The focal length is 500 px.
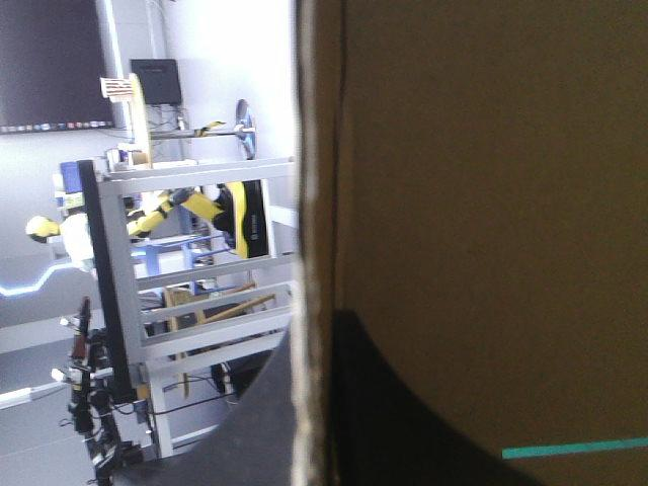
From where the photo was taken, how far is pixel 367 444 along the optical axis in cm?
6.6

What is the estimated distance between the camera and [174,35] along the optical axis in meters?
5.080

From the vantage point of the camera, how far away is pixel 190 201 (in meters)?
3.364

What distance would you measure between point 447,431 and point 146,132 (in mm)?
3297

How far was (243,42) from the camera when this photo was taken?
3.360 m

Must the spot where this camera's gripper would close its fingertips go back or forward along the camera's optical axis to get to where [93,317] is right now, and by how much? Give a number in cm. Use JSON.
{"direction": "forward", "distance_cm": 236.1}

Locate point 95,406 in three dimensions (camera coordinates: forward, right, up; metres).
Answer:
(1.743, -0.774, -0.651)

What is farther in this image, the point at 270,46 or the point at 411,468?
the point at 270,46

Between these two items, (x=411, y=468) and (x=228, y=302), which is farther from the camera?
(x=228, y=302)

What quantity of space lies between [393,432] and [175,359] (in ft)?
6.380

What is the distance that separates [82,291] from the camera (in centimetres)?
542.8

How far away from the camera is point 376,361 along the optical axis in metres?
0.091

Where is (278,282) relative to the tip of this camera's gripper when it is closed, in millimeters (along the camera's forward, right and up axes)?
(3294, -284, -414)

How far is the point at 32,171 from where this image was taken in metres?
5.117

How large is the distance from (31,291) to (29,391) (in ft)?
12.348

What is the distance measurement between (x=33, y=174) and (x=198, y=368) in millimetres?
4184

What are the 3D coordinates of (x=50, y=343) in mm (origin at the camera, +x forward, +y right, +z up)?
(5247, -2802, -1307)

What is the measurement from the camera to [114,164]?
10.585ft

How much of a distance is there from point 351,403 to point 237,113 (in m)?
3.661

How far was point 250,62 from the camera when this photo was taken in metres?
3.295

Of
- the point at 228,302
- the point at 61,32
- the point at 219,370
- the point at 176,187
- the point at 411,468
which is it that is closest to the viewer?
the point at 411,468

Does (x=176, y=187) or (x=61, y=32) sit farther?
(x=61, y=32)

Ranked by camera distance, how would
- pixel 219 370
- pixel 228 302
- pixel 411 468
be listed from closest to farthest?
pixel 411 468
pixel 219 370
pixel 228 302

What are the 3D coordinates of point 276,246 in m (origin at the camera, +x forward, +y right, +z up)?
(3.141, -0.273, -0.180)

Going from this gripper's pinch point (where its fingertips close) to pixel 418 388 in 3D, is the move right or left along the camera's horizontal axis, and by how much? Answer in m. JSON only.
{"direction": "right", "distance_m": 0.032}

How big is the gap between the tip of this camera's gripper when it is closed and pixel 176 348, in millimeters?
1747

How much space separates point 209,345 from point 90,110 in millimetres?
4145
